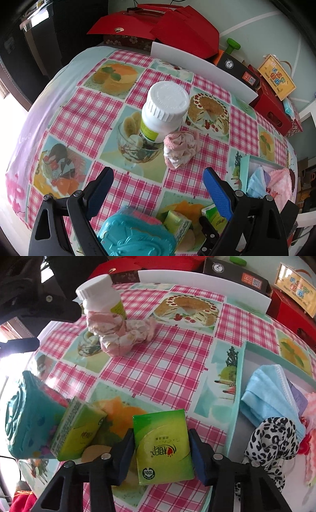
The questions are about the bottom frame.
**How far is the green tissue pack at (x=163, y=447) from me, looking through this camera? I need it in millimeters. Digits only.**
98

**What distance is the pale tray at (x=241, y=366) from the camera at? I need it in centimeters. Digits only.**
11.7

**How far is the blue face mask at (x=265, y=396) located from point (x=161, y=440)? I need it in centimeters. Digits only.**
10.5

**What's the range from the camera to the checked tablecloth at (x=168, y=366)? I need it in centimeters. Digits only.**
16.1

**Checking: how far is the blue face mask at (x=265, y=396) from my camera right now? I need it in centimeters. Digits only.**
9.2

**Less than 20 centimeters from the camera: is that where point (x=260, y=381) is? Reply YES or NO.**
YES

